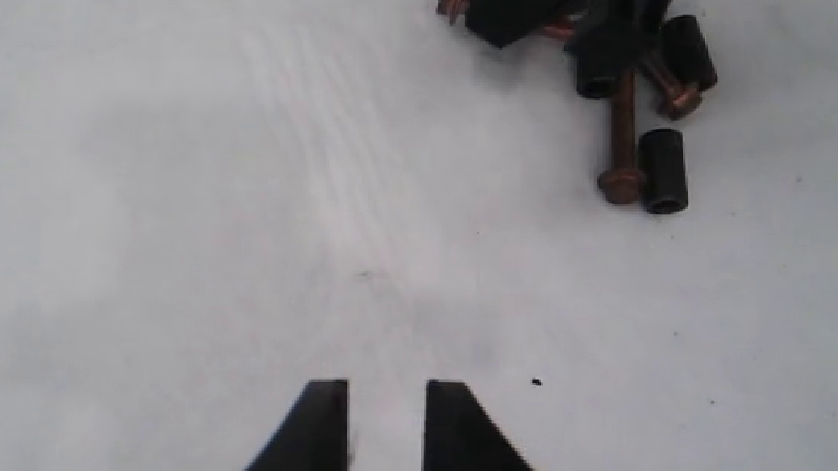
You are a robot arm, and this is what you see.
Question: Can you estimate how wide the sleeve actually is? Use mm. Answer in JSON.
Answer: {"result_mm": 19}

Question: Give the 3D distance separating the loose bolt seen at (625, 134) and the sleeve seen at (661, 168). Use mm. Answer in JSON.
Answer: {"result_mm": 23}

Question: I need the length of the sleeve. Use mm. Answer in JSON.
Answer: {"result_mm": 38}

